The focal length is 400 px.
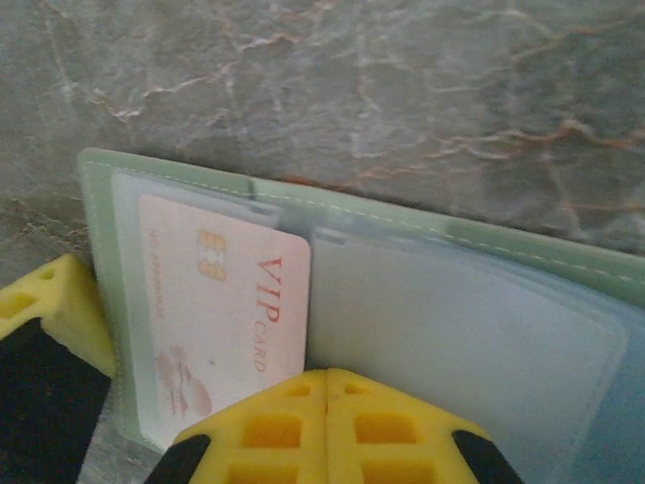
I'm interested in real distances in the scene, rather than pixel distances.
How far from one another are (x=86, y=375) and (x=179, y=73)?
91 mm

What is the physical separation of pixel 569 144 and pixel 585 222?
1.3cm

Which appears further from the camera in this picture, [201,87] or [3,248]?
[3,248]

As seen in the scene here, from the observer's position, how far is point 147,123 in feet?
0.350

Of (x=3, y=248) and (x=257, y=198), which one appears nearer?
(x=257, y=198)

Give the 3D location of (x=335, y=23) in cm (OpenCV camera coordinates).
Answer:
(0.2, -4.2, 7.6)

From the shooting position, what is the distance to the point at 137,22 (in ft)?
0.325

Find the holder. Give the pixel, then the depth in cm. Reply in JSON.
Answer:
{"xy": [454, 242], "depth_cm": 7.6}

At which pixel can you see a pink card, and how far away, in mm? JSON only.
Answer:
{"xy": [217, 303], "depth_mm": 107}

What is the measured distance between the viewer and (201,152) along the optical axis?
100 mm

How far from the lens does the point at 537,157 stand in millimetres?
66

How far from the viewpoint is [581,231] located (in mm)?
66

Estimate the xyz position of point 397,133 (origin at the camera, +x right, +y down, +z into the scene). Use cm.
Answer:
(1.4, -2.0, 7.6)

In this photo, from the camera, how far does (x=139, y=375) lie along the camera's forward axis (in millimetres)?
135

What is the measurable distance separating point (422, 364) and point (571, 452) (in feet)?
0.103

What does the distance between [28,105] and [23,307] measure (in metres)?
0.068

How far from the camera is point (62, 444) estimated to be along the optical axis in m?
0.110

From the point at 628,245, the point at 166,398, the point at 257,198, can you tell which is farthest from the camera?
the point at 166,398

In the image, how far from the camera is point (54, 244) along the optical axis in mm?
146
